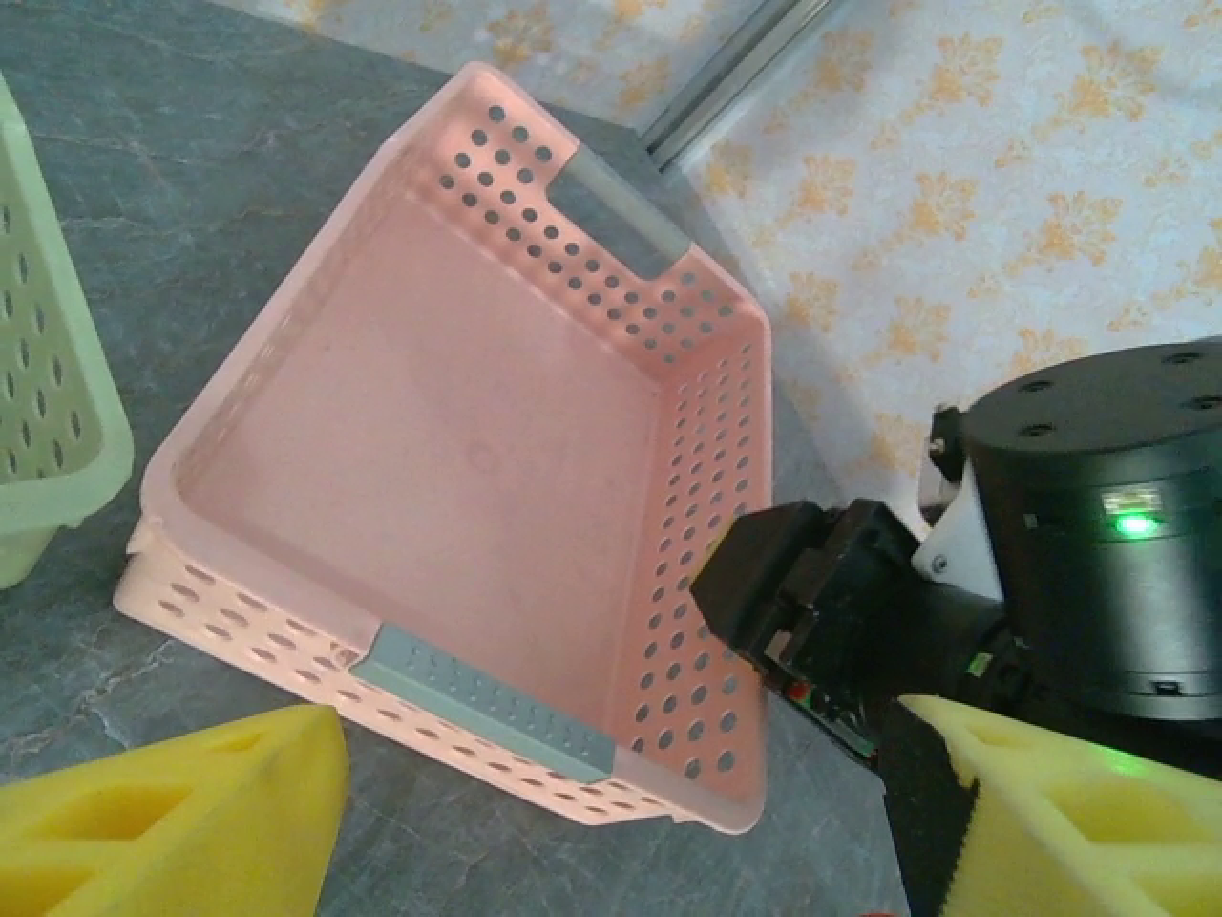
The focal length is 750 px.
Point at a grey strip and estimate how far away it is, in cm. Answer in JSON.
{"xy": [405, 667], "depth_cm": 19.0}
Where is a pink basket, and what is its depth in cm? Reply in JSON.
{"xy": [440, 505], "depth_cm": 31.1}
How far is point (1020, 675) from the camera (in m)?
0.190
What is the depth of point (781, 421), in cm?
57.4
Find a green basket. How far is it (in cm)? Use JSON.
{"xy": [65, 434], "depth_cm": 17.9}
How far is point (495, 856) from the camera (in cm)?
26.7
